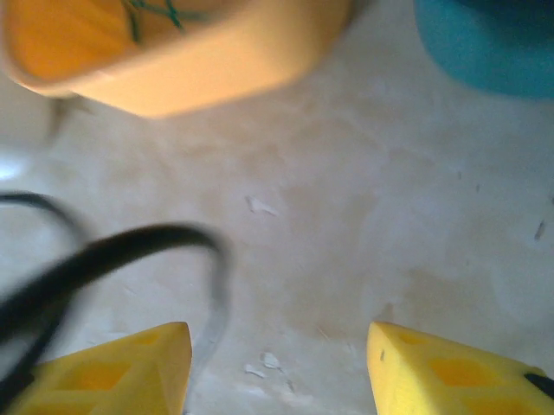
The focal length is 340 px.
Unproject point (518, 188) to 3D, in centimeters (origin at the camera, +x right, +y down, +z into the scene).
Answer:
(8.9, -0.8, 12.5)

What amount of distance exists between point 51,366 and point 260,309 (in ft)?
0.33

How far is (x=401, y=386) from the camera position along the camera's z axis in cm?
7.1

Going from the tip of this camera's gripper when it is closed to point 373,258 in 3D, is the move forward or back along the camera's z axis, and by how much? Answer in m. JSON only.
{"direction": "forward", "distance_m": 0.049}

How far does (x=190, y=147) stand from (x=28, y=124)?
0.370ft

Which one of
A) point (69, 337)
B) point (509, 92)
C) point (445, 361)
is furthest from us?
point (69, 337)

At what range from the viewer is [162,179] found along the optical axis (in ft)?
0.63

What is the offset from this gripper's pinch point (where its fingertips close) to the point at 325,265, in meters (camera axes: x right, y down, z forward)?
(0.020, -0.011, 0.057)

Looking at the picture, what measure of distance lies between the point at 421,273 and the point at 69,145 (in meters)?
0.23

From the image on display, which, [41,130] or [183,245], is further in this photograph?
[41,130]

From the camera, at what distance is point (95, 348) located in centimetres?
7.3

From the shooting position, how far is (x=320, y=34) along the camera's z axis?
0.445 feet

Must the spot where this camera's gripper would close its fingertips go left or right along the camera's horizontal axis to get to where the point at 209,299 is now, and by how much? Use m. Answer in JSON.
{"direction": "left", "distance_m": 0.035}

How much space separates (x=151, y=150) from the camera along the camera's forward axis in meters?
0.20

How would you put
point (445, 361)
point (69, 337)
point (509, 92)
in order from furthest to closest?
1. point (69, 337)
2. point (509, 92)
3. point (445, 361)

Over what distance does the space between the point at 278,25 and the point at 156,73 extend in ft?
0.16

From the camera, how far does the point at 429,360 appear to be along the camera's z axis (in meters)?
0.07

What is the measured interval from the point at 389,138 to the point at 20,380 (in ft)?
0.46

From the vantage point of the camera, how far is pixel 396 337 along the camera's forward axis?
7.9cm

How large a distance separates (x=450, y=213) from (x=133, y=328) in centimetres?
17.0

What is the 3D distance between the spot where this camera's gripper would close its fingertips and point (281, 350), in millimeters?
66

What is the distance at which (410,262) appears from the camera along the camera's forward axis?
13.7 cm

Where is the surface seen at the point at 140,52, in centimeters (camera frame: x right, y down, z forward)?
(-4.7, -5.5, 11.7)

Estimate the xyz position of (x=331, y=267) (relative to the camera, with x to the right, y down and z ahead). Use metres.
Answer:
(0.024, 0.025, 0.149)

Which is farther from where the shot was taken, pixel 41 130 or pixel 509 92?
pixel 41 130

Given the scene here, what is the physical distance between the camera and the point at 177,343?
0.270 feet

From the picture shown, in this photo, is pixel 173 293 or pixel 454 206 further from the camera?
pixel 173 293
